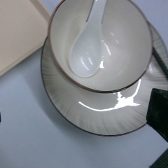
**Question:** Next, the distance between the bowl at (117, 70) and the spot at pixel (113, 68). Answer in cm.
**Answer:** It's about 0.7 cm.

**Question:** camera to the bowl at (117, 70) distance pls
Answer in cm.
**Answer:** It's about 21.1 cm away.

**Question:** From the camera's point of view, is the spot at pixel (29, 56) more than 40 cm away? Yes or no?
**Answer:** No

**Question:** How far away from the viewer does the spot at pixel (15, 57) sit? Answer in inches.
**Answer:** Maybe 7.8 in.

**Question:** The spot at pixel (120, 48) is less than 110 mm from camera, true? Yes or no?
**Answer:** No

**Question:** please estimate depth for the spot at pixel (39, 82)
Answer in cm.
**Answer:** Close to 20.7 cm.

